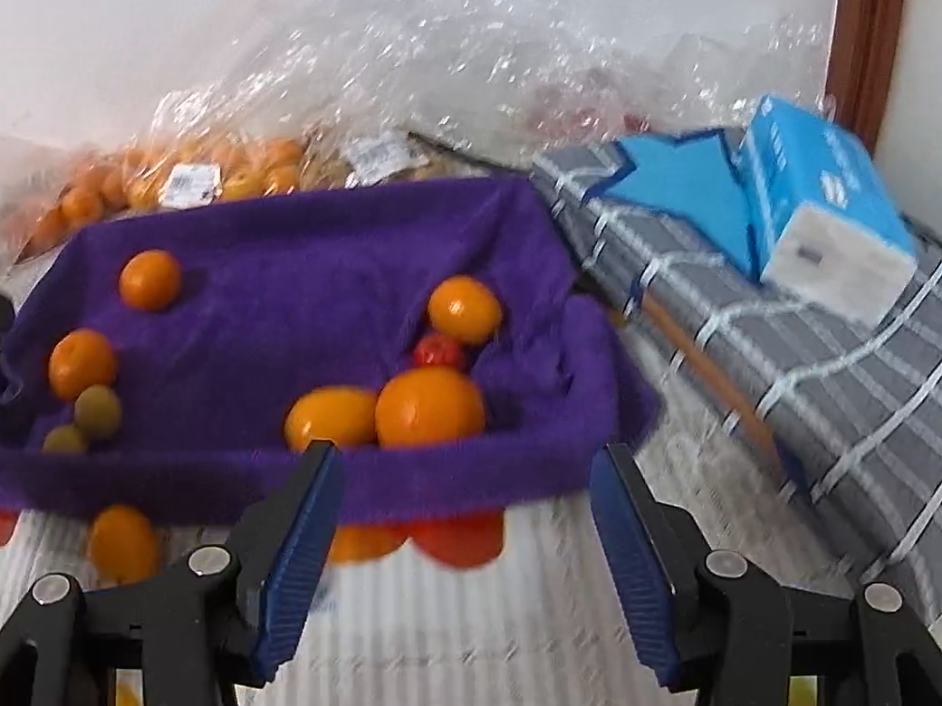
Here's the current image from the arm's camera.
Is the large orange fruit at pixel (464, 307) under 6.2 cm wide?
yes

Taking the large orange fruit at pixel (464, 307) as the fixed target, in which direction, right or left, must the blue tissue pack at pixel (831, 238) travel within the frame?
left

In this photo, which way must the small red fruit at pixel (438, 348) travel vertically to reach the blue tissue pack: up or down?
up

